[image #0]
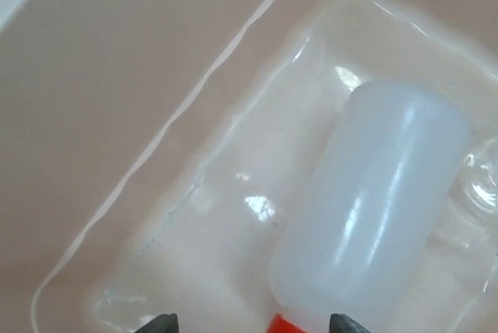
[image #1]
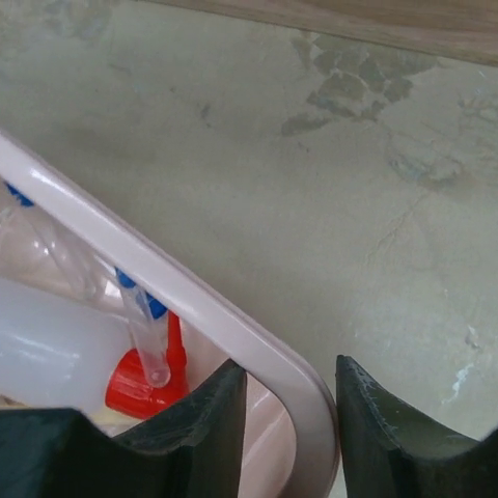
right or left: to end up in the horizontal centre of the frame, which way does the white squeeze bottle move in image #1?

right

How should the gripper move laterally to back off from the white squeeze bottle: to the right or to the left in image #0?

left

